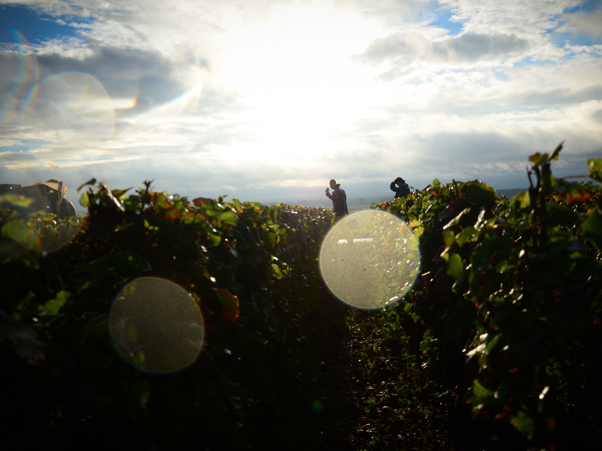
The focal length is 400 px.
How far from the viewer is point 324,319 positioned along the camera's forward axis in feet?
27.4

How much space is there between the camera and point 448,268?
2.19m

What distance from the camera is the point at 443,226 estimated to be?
446 cm

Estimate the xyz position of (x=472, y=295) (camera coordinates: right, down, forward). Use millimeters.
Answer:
(913, 372, 2080)

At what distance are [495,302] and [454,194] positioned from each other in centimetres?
279

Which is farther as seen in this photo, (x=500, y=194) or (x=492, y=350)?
(x=500, y=194)

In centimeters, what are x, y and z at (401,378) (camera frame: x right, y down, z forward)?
(132, 198, 516)

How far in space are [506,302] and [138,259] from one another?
173cm

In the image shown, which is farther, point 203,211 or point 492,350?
point 203,211

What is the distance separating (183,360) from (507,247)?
1844 mm

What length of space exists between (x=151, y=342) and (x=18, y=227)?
3.12 feet

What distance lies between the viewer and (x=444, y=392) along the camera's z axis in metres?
4.26

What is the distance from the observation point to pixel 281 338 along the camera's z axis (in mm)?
4497

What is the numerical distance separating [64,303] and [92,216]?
557mm

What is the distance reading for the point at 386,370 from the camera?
553 centimetres

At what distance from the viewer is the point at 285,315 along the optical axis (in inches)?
207

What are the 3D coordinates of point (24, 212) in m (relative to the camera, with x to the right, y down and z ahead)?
(-5.09, -0.24, 7.75)

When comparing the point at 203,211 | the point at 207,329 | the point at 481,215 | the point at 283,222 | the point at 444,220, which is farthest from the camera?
the point at 283,222

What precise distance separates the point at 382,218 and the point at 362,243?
20.2 feet

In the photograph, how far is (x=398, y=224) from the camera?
29.9ft

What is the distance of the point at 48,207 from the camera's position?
1128 cm

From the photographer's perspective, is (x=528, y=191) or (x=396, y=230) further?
(x=396, y=230)

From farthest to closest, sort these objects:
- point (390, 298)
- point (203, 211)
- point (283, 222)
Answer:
point (390, 298), point (283, 222), point (203, 211)
